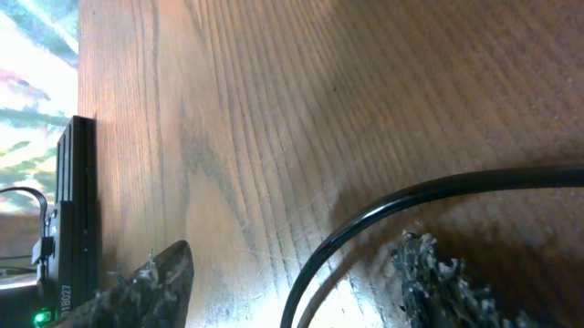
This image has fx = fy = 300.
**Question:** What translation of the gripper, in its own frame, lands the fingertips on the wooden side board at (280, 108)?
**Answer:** You'd move 0.005m to the left, 0.034m up and 0.073m forward.

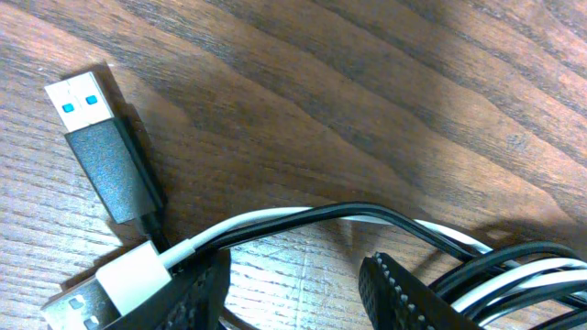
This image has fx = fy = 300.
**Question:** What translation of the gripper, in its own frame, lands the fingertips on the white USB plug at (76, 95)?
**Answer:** You'd move 0.056m to the left, 0.055m up and 0.005m forward.

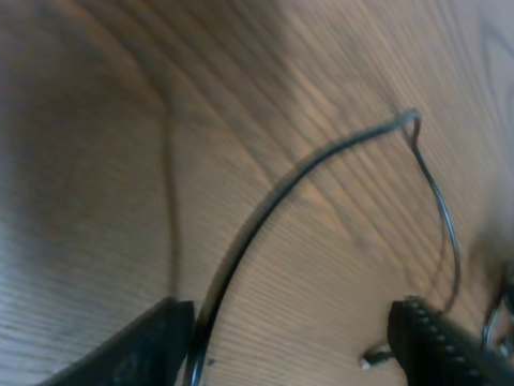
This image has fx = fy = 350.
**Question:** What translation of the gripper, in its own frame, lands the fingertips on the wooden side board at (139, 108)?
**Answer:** You'd move 0.071m to the left, 0.037m up and 0.090m forward.

